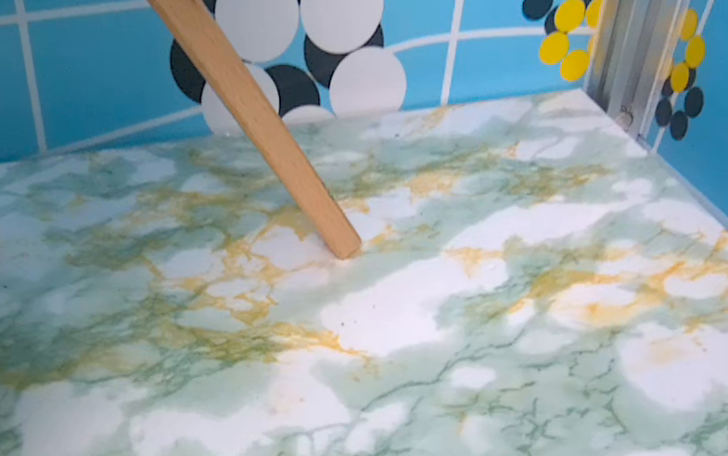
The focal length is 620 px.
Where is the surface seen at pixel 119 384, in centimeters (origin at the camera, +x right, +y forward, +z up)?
(-10.0, 23.8, -5.9)

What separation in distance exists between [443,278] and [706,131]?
233 mm

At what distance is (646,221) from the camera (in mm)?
340

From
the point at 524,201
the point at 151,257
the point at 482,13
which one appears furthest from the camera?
the point at 482,13

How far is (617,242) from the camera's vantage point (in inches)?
12.79

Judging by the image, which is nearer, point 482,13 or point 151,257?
point 151,257

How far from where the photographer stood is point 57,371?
241mm

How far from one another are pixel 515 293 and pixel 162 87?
0.27 metres

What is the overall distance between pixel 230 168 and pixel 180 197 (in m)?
0.04

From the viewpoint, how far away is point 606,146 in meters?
0.40

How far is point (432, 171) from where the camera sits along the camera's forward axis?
0.38 metres

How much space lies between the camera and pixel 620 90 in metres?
0.48

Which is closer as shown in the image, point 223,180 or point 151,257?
point 151,257

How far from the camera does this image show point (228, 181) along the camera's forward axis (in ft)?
1.20

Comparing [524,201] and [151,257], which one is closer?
[151,257]

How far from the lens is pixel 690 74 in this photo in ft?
1.48

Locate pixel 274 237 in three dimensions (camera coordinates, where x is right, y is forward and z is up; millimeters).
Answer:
(-47, 323, -6)

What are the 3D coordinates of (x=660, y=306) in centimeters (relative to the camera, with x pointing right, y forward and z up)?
(12.4, 28.9, -3.5)

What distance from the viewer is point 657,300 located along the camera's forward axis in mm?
292

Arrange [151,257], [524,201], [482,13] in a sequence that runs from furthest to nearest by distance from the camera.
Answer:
[482,13] > [524,201] > [151,257]

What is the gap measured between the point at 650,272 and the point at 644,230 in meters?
0.03

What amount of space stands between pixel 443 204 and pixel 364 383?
5.18 inches

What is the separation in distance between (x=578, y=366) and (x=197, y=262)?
177 mm
